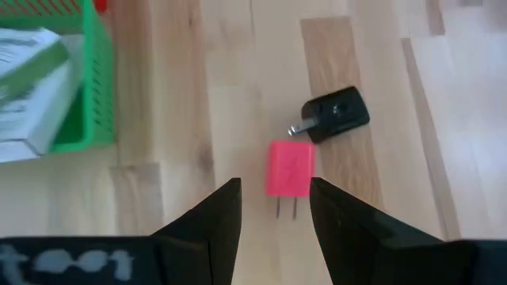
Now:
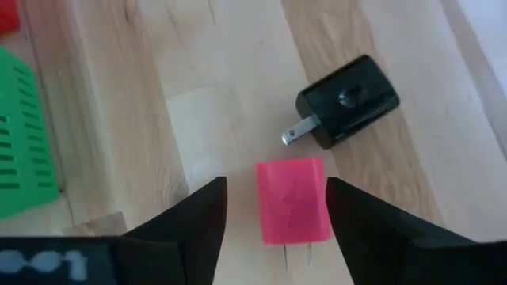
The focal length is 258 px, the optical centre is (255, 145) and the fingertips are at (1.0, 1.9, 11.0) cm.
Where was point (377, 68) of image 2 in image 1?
[359, 96]
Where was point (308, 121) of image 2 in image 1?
[310, 121]
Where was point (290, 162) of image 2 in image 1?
[294, 144]
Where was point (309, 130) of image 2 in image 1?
[310, 127]
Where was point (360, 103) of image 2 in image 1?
[345, 115]
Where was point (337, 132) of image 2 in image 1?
[326, 133]
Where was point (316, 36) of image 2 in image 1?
[322, 66]
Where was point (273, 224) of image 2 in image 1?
[275, 182]
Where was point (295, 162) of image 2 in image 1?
[298, 145]
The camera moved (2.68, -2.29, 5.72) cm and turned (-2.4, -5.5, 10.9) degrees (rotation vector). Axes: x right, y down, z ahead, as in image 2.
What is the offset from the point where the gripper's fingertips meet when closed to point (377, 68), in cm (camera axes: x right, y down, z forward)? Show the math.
Match in image 1: (359, 96)
Lens distortion: small
Without the rotation = (359, 96) rotated by (2.4, 5.5, -10.9) degrees = (377, 60)
Parallax in y = 60 - 68 = -8 px, too small to triangulate
Estimated depth: about 12.1 cm
Right of the camera = (x - centre x) * depth / focal length = (377 - 255) * 12.1 / 258 = 5.7 cm
Down from the camera = (y - centre y) * depth / focal length = (68 - 145) * 12.1 / 258 = -3.6 cm
Offset = (right, down, depth) - fingertips = (5.7, -3.6, 12.1) - (1.0, 1.9, 11.0) = (4.7, -5.5, 1.1) cm
If I closed now, would that point be between the fingertips? no
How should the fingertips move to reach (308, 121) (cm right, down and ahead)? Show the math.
Match in image 1: (310, 121)
Lens distortion: small
Without the rotation = (310, 121) rotated by (2.4, 5.5, -10.9) degrees = (330, 97)
Parallax in y = 97 - 121 = -24 px
Pixels from centre = 97 - 145 = -48 px
Depth = (focal length * move down - pixels from centre * move ahead) / parallax = (258 * (-2.29) - (-48) * 5.72) / (-24) = (-590.82 - (-274.56)) / (-24) = -316.26 / (-24) = 13.2 cm
Right of the camera = (x - centre x) * depth / focal length = (308 - 255) * 13.2 / 258 = 2.7 cm
Down from the camera = (y - centre y) * depth / focal length = (121 - 145) * 13.2 / 258 = -1.2 cm
Offset = (right, down, depth) - fingertips = (2.7, -1.2, 13.2) - (1.0, 1.9, 11.0) = (1.7, -3.1, 2.2) cm
If I closed now, would that point be between the fingertips? no
